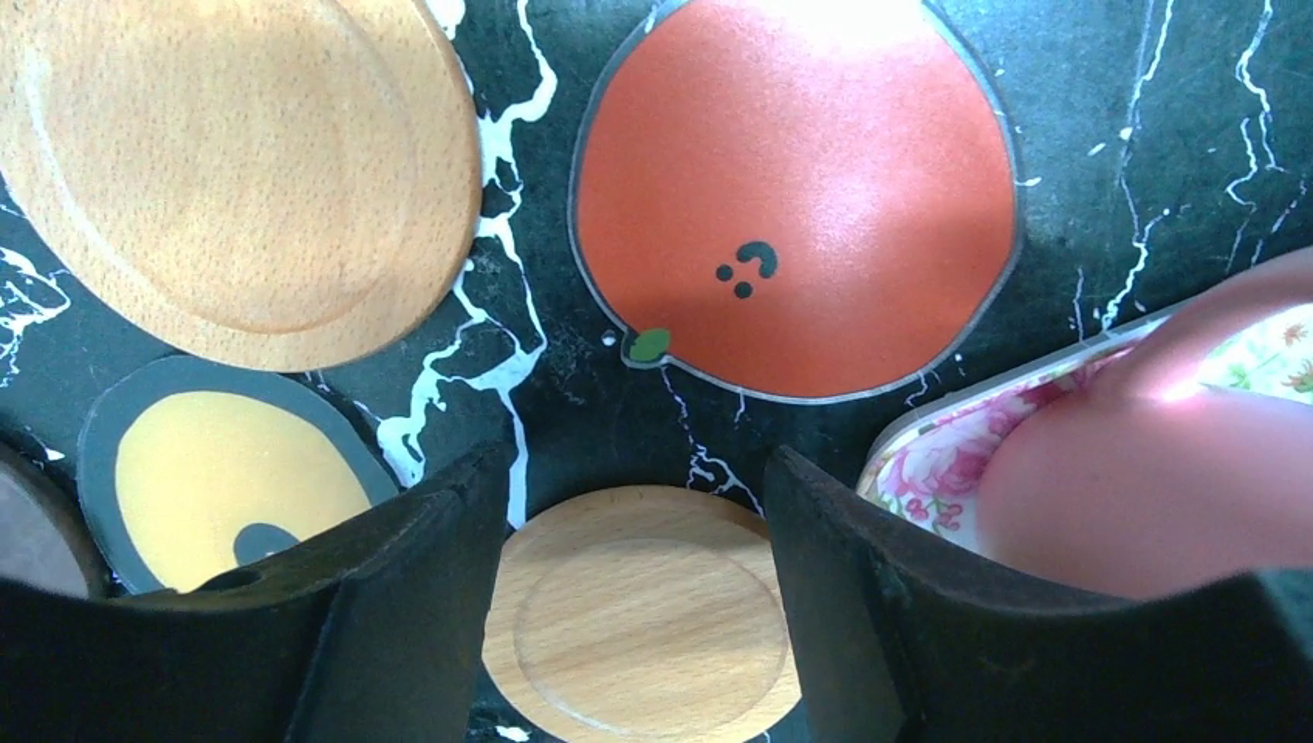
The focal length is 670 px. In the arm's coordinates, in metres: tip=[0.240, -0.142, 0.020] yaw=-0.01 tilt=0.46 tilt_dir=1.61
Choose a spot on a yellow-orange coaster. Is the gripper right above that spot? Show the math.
Yellow-orange coaster: pixel (635, 646)
Where the gripper would land: (634, 445)
Offset right in the picture ≈ 0.000 m
Offset up in the picture ≈ -0.056 m
Picture right, in the arm's axes = (cos(yaw), sin(yaw)) = (cos(-0.01), sin(-0.01)) = (1.000, -0.010)
Picture up, in the arm's axes = (-sin(yaw), cos(yaw)) = (0.010, 1.000)
Move = offset right · picture right + offset up · picture up = 0.000 · (1.000, -0.010) + (-0.056) · (0.010, 1.000) = (-0.001, -0.056) m
New position = tip + move = (0.240, -0.142) + (-0.001, -0.056) = (0.239, -0.198) m
Distance to move = √((-0.001)² + (-0.056)²) = 0.056 m
Lined up (within 0.02 m)? 0.056 ≥ 0.02, so no
